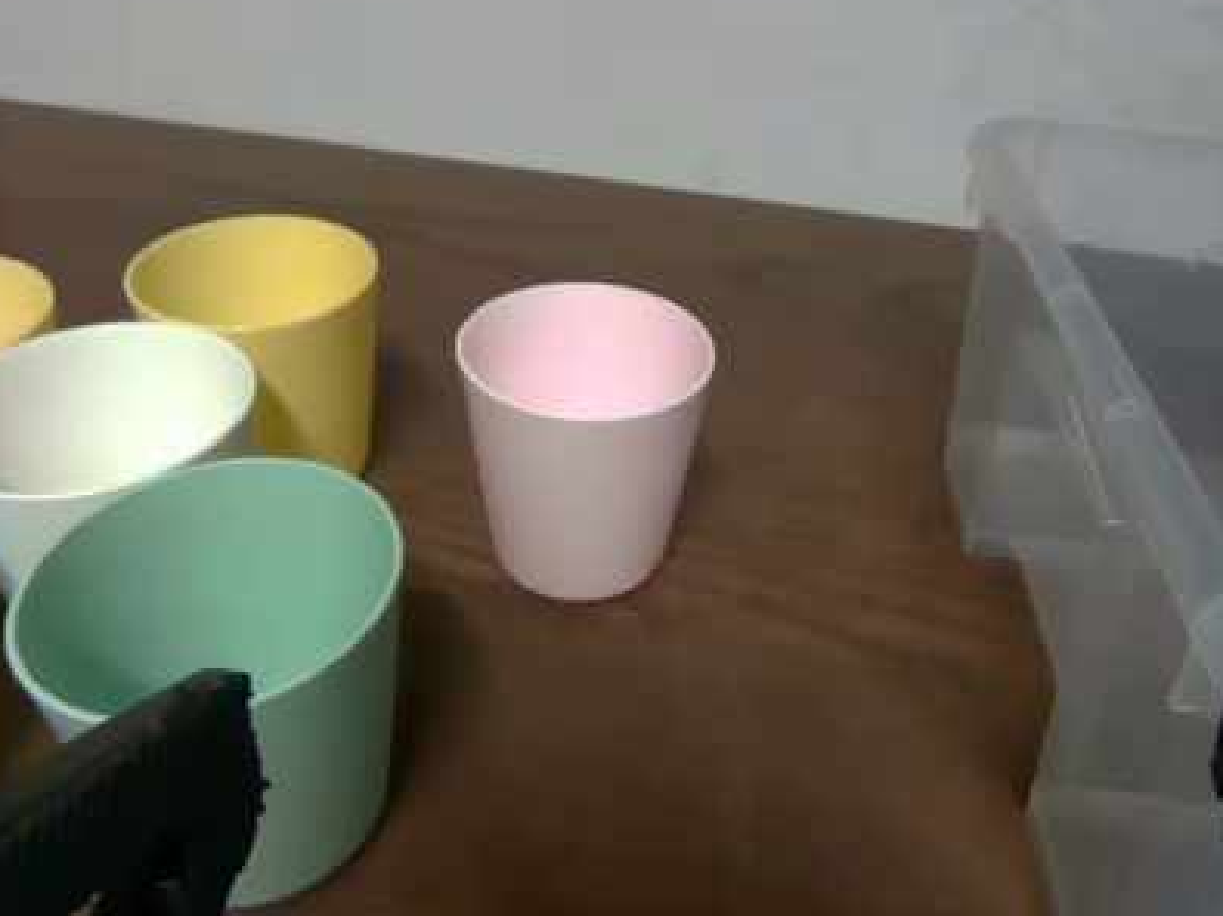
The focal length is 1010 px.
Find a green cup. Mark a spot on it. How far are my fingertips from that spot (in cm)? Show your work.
Where the fingertips would meet: at (709, 717), depth ≈ 9.5 cm
Green cup: at (227, 570), depth ≈ 25.4 cm
Forward = object depth - fingertip depth = 25.4 - 9.5 = 15.9 cm
Right of the fingertips ≈ -12.4 cm
Down from the fingertips ≈ 2.0 cm
Distance = √(forward² + right² + down²) = √(15.9² + (-12.4)² + 2.0²) = 20.3 cm
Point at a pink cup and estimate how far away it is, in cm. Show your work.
Position in the image: (583, 357)
Edge pixels: (573, 283), (629, 590)
Size in the image = √((629 - 573)² + (590 - 283)²) = 312 px
Actual size ≈ 10.3 cm
Depth = focal length · actual size / size in the image = 1010 · 10.3 / 312 = 33.3 cm
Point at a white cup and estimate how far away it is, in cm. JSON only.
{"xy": [109, 403], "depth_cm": 29.2}
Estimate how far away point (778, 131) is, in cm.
59.5
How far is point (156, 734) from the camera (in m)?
0.08
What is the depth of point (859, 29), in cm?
55.9
